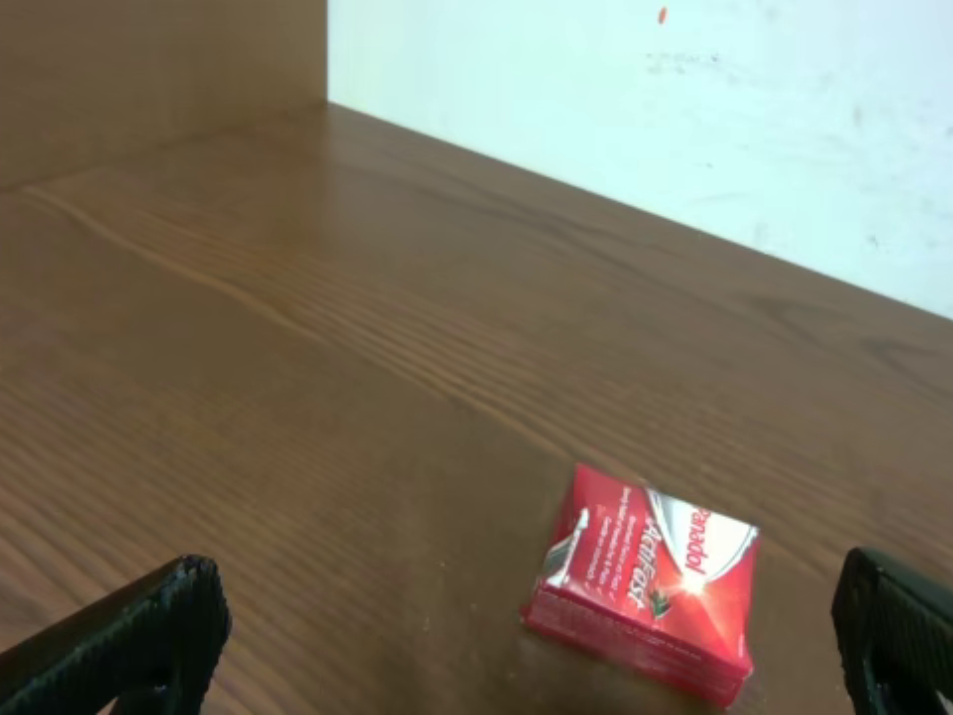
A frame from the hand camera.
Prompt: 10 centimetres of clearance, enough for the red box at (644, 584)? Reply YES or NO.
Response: YES

